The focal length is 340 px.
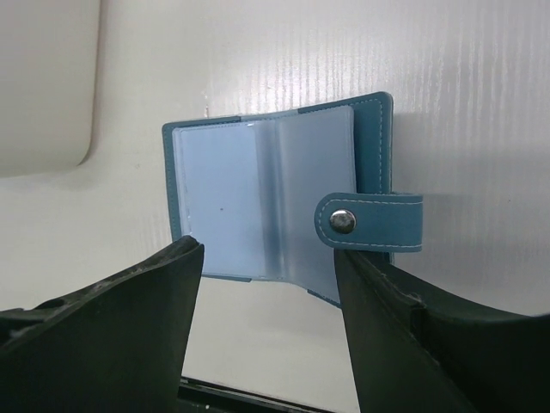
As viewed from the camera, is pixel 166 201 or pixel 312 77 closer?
pixel 312 77

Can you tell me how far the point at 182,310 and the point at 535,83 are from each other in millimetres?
183

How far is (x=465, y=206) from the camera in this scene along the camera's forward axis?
172 millimetres

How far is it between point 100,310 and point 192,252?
0.06m

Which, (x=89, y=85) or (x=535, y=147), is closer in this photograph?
(x=535, y=147)

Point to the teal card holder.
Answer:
(258, 198)

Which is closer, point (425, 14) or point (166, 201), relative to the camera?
point (425, 14)

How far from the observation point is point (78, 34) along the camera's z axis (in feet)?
0.66

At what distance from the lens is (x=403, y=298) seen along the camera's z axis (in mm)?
79

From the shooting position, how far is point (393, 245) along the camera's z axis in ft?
0.36

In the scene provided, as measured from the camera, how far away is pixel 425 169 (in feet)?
0.57

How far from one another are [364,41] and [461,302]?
0.14 meters

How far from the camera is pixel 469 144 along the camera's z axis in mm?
167

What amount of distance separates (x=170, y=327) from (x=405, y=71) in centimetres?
15.9

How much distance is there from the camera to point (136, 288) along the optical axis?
8.6 centimetres

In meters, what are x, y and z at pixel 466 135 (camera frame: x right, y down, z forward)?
(0.096, -0.034, 0.166)

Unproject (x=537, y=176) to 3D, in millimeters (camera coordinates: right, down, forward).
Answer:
(127, -13, 160)

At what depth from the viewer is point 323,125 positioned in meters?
0.14
